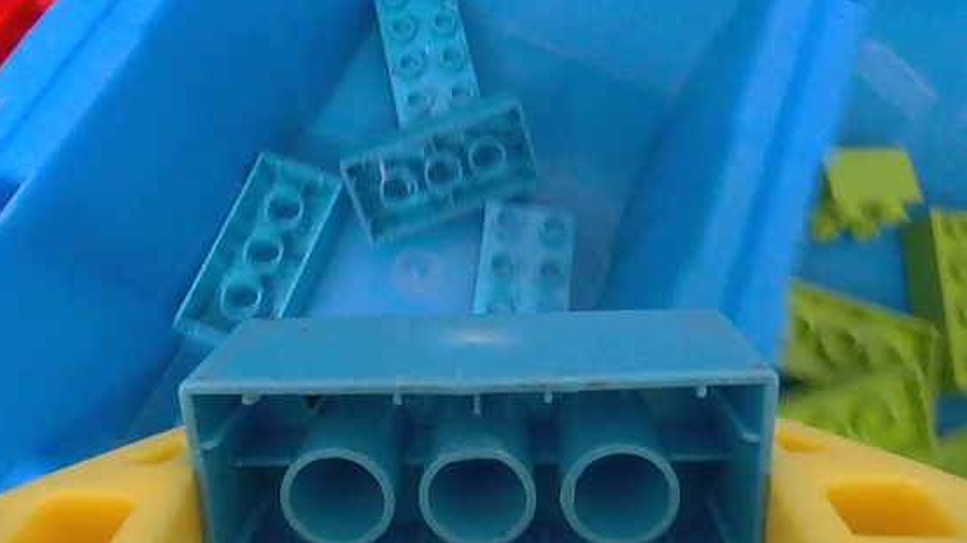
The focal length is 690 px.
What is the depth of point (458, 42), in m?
0.264
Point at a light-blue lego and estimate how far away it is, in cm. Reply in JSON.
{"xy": [437, 172], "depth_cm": 23.9}
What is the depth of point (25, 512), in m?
0.067
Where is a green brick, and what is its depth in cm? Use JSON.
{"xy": [880, 409], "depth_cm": 22.1}
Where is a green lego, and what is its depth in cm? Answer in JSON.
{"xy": [966, 272], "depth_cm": 23.7}
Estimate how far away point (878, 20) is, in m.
0.201
